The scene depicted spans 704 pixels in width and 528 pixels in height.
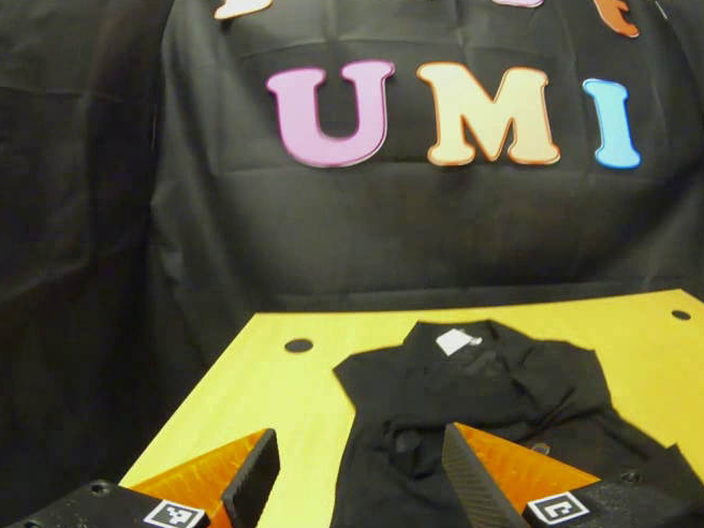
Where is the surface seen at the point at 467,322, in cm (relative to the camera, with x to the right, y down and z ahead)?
(20.7, 11.8, 57.6)

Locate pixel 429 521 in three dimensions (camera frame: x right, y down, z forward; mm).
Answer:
(67, 252, 207)

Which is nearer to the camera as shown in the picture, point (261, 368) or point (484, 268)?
point (261, 368)

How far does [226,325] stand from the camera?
91.0 cm

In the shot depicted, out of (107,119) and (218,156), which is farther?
(218,156)

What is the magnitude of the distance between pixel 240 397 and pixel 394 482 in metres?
0.248

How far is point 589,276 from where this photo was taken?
0.756 m

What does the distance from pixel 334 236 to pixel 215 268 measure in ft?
1.134

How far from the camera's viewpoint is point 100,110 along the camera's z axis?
19.72 inches

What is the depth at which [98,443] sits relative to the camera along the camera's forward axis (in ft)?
1.330

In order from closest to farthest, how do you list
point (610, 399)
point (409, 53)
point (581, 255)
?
point (610, 399) → point (409, 53) → point (581, 255)

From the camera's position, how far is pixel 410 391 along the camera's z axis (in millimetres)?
388

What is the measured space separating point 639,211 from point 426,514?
0.926 meters

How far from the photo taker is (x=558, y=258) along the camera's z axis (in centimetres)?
75.6

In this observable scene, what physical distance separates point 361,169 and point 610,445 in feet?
2.440

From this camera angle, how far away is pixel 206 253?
0.853 m

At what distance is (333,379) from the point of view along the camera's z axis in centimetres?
45.2

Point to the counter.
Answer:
[699, 364]
